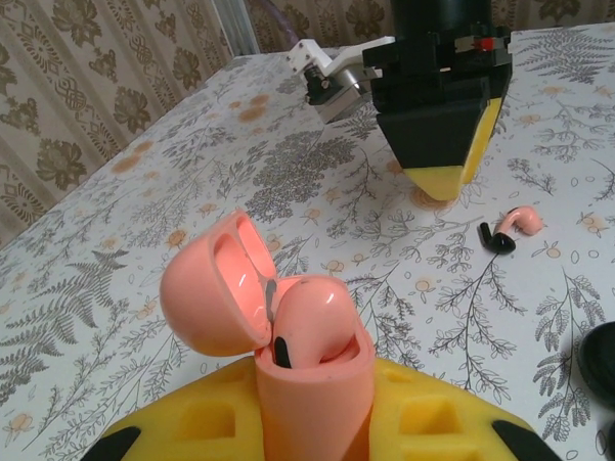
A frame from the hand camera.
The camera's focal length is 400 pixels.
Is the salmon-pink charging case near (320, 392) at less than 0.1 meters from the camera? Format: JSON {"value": true}
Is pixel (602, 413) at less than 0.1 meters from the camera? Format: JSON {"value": false}
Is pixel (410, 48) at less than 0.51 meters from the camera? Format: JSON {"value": true}
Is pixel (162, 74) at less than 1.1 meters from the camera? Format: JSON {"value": true}
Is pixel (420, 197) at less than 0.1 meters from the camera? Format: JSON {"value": false}
